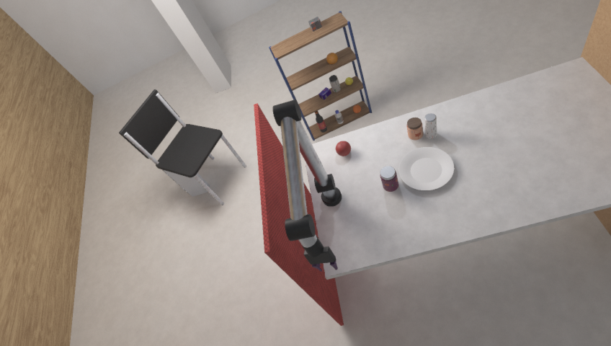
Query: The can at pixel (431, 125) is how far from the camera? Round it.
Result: That's 1.7 meters.
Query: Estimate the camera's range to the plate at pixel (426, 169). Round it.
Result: Approximately 1.7 meters.
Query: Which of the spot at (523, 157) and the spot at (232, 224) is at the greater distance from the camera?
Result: Looks like the spot at (232, 224).
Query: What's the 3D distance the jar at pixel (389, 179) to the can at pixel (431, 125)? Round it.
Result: That's roughly 0.3 meters.
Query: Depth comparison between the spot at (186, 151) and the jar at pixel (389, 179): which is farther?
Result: The spot at (186, 151) is deeper.
